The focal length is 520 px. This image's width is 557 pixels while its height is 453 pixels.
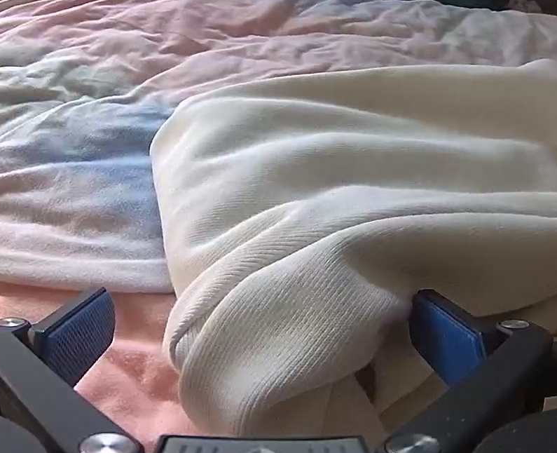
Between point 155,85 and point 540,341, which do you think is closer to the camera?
point 540,341

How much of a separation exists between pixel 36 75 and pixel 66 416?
0.44m

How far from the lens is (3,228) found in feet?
0.86

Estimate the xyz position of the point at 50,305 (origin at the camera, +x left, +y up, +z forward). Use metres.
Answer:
(0.107, -0.039, 0.229)

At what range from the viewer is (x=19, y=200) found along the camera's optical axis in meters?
0.29

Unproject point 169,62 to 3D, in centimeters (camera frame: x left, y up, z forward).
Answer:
(10.9, 16.2, 49.6)

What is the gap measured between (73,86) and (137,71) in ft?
0.22

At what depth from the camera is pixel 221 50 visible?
516 millimetres

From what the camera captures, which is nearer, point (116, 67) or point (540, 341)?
point (540, 341)

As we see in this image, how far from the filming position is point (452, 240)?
13.8cm

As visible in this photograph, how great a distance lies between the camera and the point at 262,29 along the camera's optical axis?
1.916 feet

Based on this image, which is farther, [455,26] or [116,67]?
[455,26]

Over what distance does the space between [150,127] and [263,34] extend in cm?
26.9

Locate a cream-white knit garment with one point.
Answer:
(398, 172)

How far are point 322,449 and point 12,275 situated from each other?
0.713 ft

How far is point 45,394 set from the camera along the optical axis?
2.95 inches

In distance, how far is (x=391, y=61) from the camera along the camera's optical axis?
1.757ft

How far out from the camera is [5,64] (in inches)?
17.92
